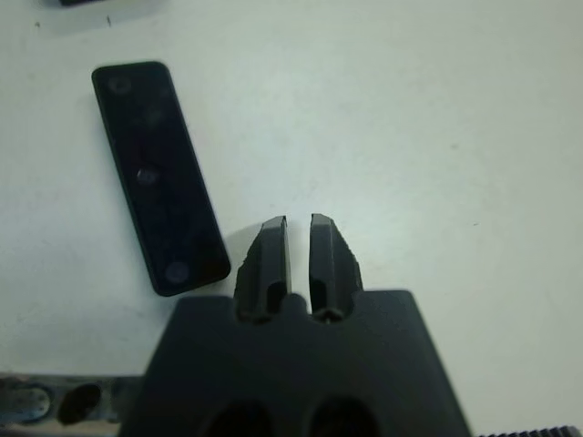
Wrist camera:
**Question:** The point at (248,182) is how far from the point at (408,283), in cm? Digits only.
**Answer:** 9.7

**Question:** Which one is deeper in the image, the point at (456,41) or the point at (248,182)?
**Answer:** point at (456,41)

**Question:** What's the distance to the point at (40,323) from the camera position, in cm? Digits only.
**Answer:** 9.6

**Question:** How far does the camera sit from the point at (408,283), in cm? Digits only.
**Answer:** 14.3

**Question:** Distance of the point at (424,65) from the lens, in cm? Digits only.
**Answer:** 16.4

**Question:** Can you tell how far the point at (558,256) is from the camera, in cm? Digits only.
**Answer:** 18.1

